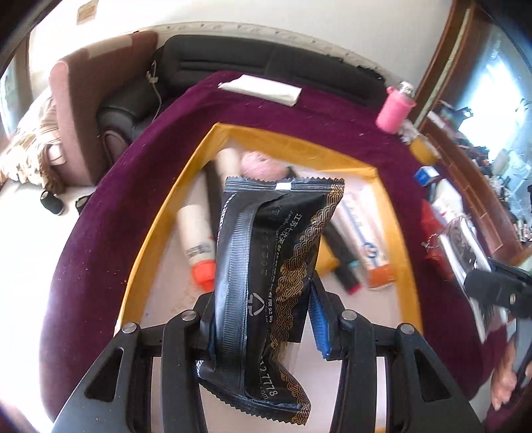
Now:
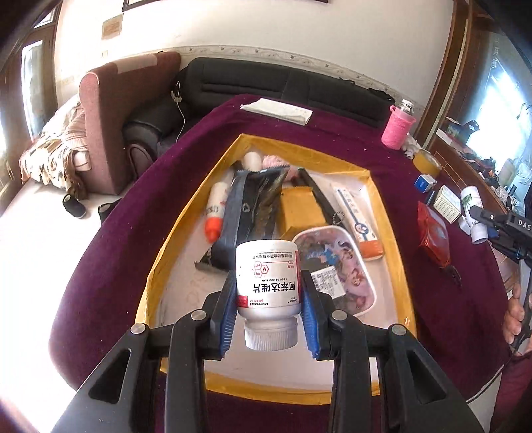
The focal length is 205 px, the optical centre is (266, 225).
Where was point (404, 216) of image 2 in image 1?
[408, 220]
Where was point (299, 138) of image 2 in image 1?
[288, 123]
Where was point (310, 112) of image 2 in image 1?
[298, 90]
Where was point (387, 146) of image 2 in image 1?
[383, 130]
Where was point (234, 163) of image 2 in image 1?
[206, 164]
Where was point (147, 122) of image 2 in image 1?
[121, 107]
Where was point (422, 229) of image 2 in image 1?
[427, 236]
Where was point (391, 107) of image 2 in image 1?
[389, 89]
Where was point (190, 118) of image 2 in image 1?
[167, 99]
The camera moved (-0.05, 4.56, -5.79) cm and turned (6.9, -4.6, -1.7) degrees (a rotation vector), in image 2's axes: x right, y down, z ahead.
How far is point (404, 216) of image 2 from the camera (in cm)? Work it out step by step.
In image 1: (408, 220)
Lens distortion: too large to triangulate
Depth ≈ 30.5 cm
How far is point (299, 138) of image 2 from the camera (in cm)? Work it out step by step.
In image 1: (288, 123)
Lens distortion: too large to triangulate
Depth ≈ 42.2 cm
